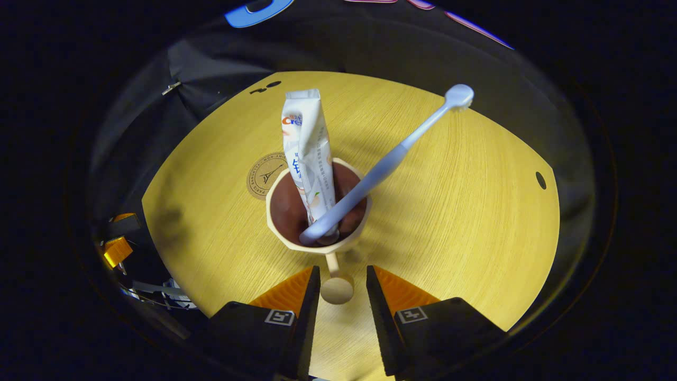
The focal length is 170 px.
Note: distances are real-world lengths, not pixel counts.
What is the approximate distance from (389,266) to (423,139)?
23.0 centimetres

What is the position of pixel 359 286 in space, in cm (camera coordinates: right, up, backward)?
(2.4, -11.9, -17.2)

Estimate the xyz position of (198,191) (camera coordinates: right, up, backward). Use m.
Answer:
(-0.287, 0.010, -0.261)

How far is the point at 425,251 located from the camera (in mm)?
179

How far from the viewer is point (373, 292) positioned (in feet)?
0.34

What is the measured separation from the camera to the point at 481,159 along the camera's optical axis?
22.1 centimetres

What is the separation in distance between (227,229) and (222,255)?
4.8 centimetres

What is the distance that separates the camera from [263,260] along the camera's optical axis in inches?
7.74

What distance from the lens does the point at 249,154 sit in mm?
279

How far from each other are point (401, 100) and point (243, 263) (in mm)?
449

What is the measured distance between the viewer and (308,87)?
36.4 cm

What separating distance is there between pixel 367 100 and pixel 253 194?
307 millimetres

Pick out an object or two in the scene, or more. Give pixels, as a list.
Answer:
- cup [285, 209]

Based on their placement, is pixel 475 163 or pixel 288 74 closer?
pixel 475 163

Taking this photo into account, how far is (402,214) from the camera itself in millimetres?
203

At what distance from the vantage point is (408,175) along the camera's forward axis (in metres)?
0.22

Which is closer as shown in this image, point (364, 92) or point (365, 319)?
point (365, 319)

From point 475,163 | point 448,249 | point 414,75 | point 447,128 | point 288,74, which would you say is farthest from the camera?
point 288,74
